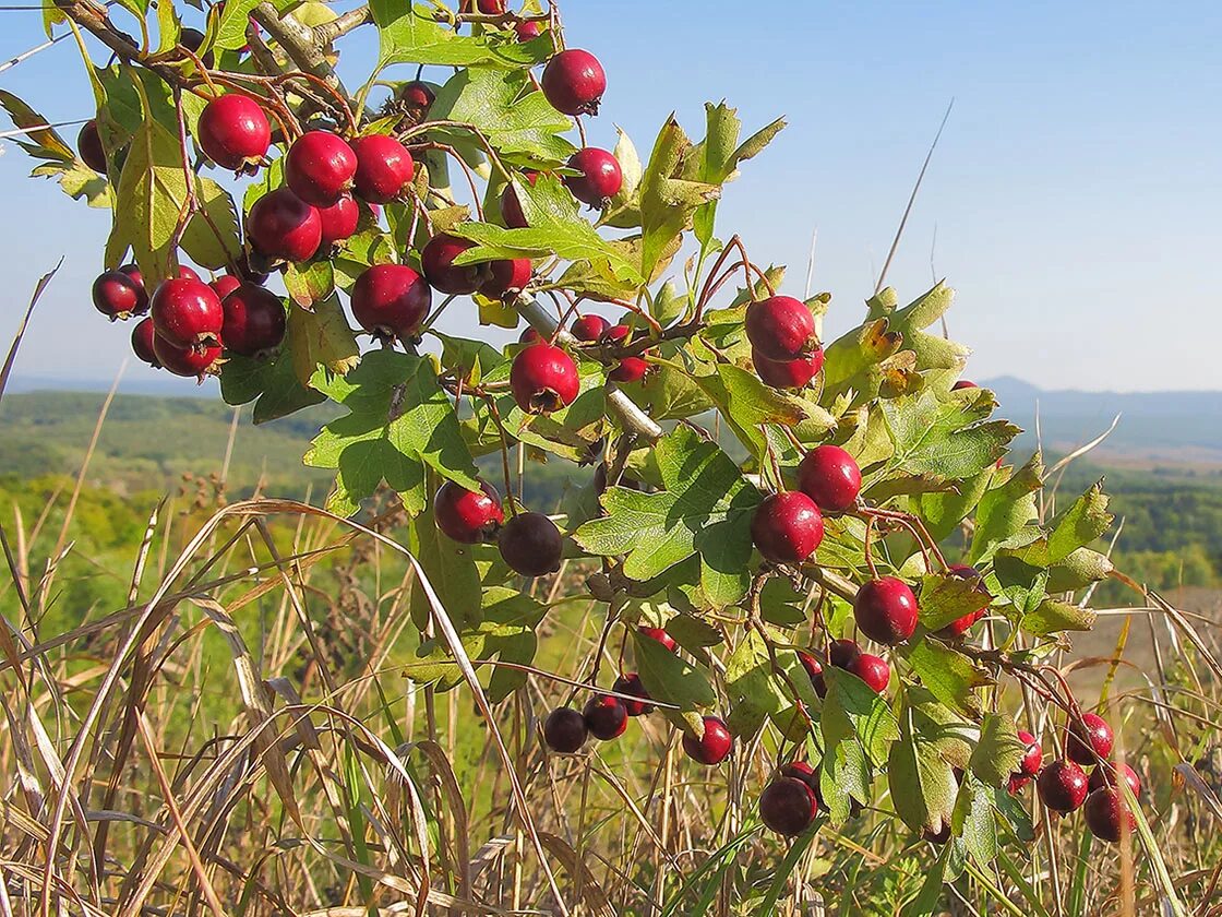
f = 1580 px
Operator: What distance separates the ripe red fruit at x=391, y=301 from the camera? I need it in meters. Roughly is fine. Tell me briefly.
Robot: The ripe red fruit at x=391, y=301 is at a depth of 0.24 m.
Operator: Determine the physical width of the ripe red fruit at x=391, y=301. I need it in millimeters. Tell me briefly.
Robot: The ripe red fruit at x=391, y=301 has a width of 11 mm.
